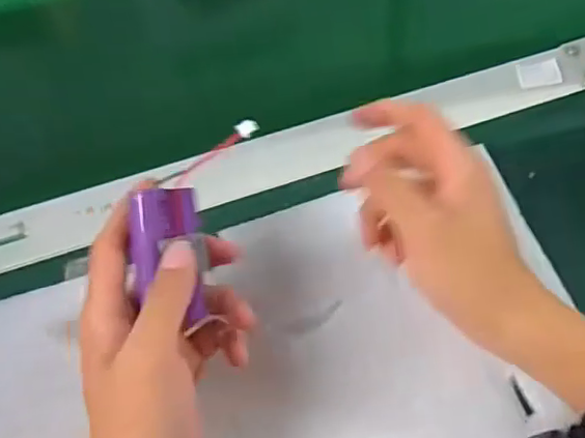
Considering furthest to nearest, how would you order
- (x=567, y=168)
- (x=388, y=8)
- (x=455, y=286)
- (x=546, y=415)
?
(x=388, y=8), (x=567, y=168), (x=546, y=415), (x=455, y=286)

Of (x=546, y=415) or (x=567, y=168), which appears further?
(x=567, y=168)

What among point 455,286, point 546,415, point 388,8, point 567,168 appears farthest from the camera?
point 388,8

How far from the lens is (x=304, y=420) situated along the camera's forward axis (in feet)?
1.110

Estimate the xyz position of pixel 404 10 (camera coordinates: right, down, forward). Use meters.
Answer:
(0.159, -0.294, 0.852)

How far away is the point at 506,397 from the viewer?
12.84 inches

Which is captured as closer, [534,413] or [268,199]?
[534,413]

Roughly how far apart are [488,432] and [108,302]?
0.651ft

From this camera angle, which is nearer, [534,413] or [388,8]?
[534,413]

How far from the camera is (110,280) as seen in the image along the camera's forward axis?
29.4 cm

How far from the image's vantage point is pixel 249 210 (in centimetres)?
38.9

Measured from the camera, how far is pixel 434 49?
2.882 ft

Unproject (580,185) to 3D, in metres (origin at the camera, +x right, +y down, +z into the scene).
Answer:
(0.184, -0.021, 0.383)

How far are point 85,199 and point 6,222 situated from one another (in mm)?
51

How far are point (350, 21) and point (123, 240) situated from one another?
638 millimetres

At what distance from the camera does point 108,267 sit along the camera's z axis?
0.295 m

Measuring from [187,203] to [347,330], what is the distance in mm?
116

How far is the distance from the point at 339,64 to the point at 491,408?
2.089ft

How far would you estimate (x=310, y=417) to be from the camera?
33.8cm

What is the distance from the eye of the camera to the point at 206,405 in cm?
34.5

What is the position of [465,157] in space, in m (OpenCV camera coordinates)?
(0.086, -0.030, 0.301)

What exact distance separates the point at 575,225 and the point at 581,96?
98 millimetres

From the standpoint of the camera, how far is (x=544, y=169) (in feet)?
1.276
